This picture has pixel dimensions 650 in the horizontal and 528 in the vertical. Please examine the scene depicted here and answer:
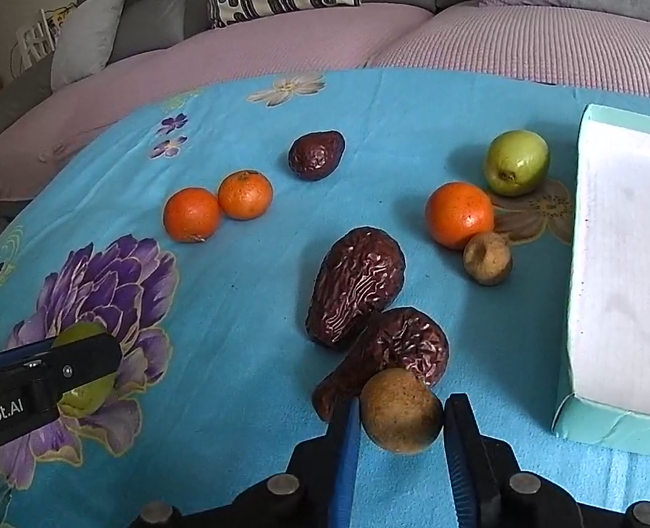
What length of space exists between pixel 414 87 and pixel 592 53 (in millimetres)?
248

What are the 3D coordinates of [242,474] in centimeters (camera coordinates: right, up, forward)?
(-3.5, -8.1, 14.6)

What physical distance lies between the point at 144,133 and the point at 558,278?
0.455 meters

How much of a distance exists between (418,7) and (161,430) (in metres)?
0.991

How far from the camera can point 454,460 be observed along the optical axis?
0.303 feet

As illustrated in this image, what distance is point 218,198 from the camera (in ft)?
0.882

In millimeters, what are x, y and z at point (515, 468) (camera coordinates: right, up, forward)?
(41, -45, 76)

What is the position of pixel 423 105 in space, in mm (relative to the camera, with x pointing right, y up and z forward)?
(79, 136, 329)

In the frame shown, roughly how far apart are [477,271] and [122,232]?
0.849 feet

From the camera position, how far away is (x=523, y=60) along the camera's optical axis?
0.399m

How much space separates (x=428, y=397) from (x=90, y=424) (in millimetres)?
176

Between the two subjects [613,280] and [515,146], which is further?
[515,146]

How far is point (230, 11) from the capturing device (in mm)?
837

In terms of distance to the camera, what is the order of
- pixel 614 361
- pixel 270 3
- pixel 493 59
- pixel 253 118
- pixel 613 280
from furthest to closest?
1. pixel 270 3
2. pixel 493 59
3. pixel 253 118
4. pixel 613 280
5. pixel 614 361

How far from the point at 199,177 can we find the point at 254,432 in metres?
0.231

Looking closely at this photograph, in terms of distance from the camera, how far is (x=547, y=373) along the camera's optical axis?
0.472 ft

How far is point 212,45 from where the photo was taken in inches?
29.21

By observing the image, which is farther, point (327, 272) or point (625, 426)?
point (327, 272)

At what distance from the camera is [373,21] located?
683 mm

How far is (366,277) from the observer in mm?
173

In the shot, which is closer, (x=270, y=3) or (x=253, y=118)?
(x=253, y=118)

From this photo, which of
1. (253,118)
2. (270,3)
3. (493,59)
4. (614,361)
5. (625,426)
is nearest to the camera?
(625,426)

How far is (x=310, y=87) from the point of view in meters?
0.413
